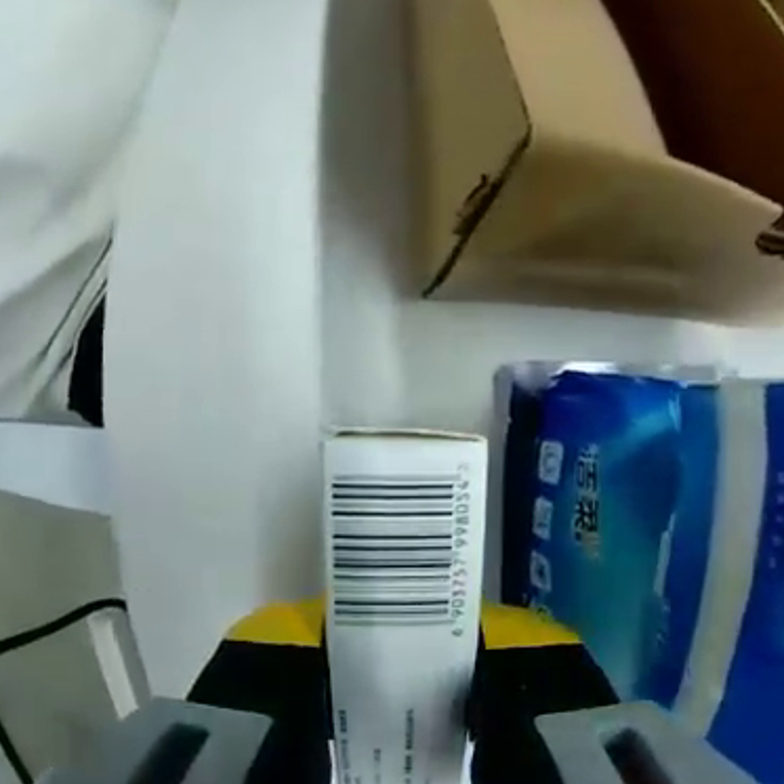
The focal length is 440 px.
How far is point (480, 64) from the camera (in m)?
0.071
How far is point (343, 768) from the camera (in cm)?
6.9
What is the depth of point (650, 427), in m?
0.087
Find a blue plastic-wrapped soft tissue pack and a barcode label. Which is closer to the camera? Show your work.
Blue plastic-wrapped soft tissue pack: at (740, 539), depth ≈ 5.1 cm
Barcode label: at (389, 518), depth ≈ 7.4 cm
Compare the depths: 5.1 < 7.4
Closer to the camera: blue plastic-wrapped soft tissue pack
